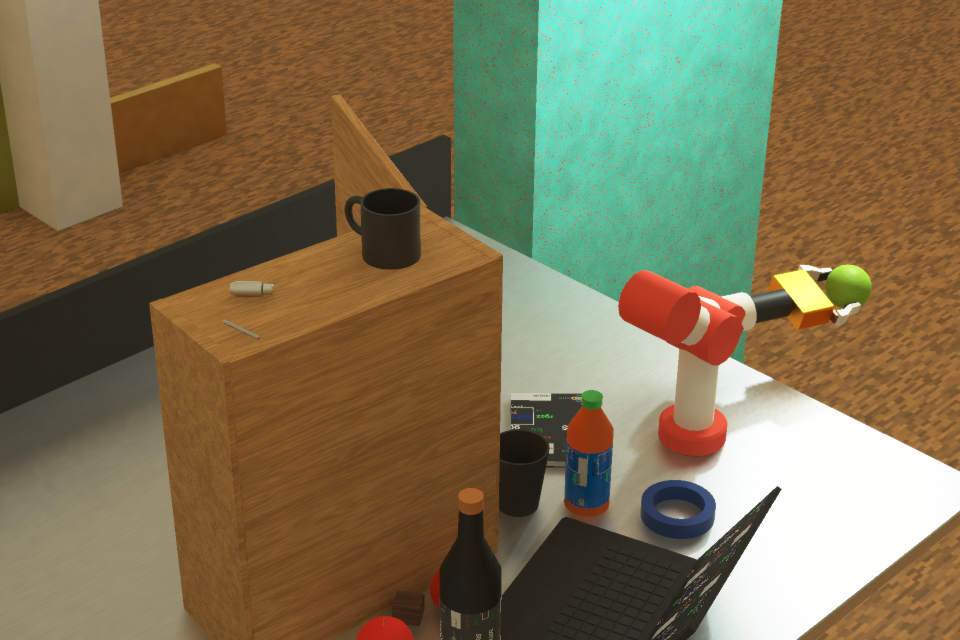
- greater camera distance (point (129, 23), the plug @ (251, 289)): point (129, 23)
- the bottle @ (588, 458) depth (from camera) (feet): 8
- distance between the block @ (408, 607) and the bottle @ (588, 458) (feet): 1
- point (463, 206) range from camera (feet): 11
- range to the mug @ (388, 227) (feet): 7
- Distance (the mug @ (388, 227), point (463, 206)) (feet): 5
